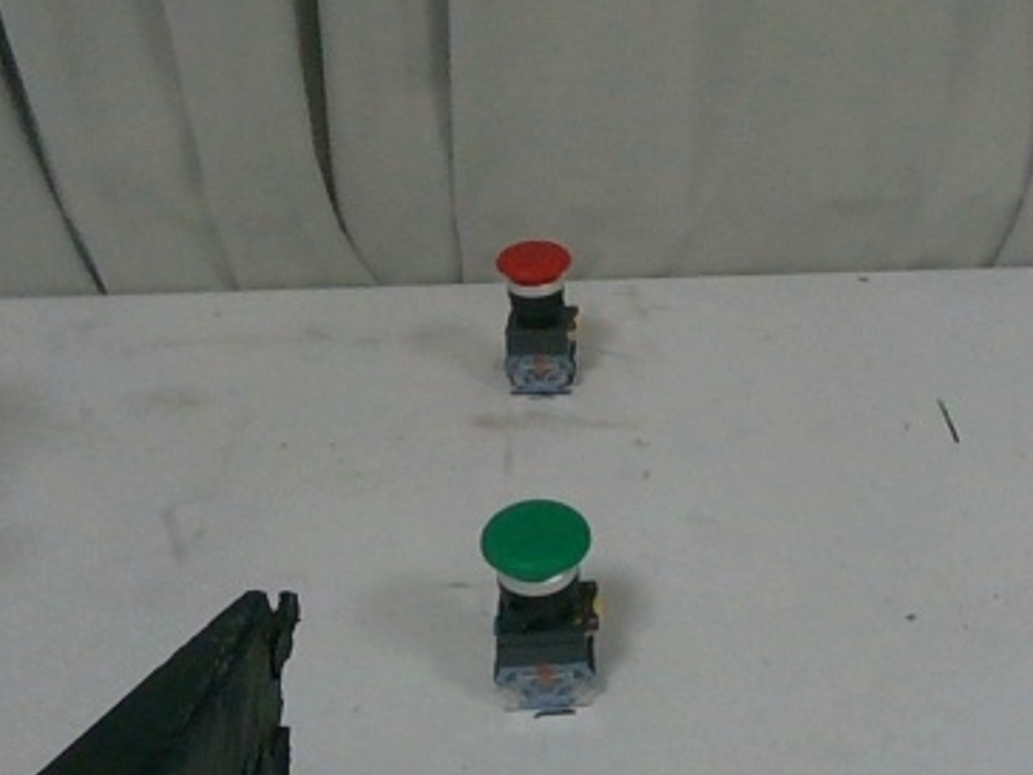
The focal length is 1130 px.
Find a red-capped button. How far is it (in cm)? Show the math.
Pixel: (534, 259)
Edge pixels: (498, 264), (569, 264)
Apparent size = 569 - 498 = 71 px
Physical size ~ 3.6 cm
Depth = focal length * physical size / apparent size = 1130 * 3.6 / 71 = 57.3 cm
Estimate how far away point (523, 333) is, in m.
0.586
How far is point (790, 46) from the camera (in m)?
0.619
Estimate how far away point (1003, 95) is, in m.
0.640
